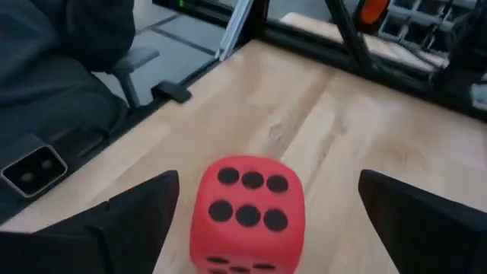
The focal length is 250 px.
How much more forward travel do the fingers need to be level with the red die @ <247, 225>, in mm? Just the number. 36
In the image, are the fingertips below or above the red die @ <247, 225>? above
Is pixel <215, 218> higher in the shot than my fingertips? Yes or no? no
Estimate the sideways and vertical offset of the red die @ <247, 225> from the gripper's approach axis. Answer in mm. 8 left, 55 down
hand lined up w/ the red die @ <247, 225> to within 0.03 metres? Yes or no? no
